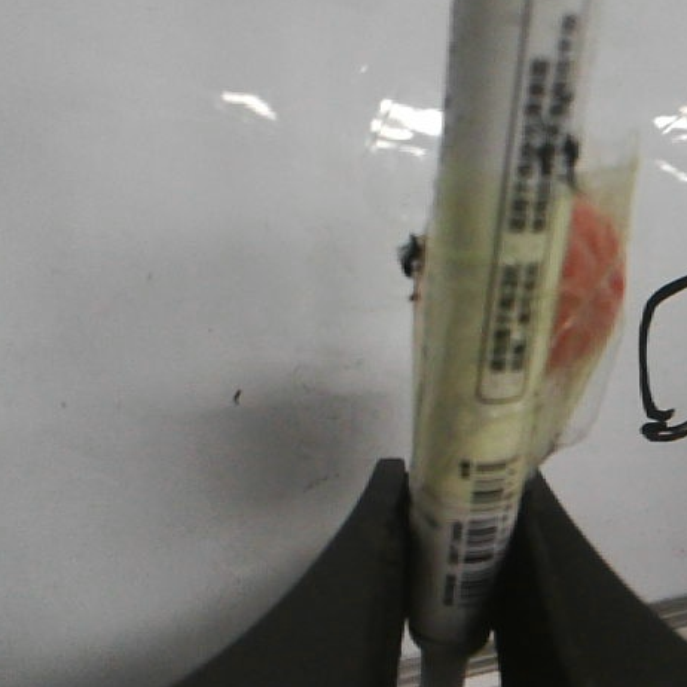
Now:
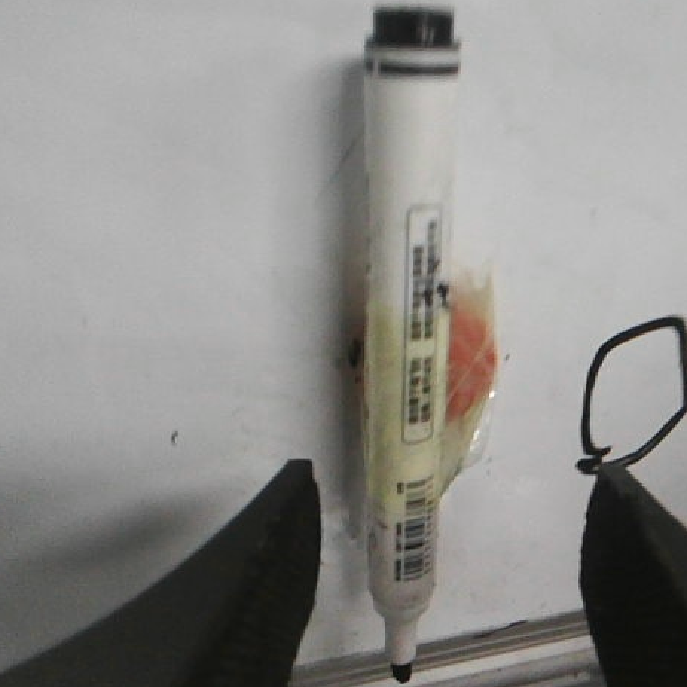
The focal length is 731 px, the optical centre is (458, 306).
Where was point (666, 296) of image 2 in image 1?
out of view
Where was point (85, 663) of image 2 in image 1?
on the gripper
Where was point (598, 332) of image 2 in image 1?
[647, 285]
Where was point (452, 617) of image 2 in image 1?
hidden
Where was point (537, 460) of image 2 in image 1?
[602, 426]
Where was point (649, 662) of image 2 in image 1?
on the gripper
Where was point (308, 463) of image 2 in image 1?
on the gripper
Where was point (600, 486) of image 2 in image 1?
on the gripper
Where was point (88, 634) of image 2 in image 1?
on the gripper
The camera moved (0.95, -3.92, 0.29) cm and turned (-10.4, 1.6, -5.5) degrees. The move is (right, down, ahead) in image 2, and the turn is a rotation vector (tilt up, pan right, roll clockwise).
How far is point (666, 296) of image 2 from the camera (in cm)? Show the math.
Match in image 1: out of view, so can't triangulate
Depth by eye ≈ 17.4 cm
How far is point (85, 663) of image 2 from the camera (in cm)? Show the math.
Match in image 1: it moves with the camera, so can't triangulate
Depth by eye ≈ 6.2 cm
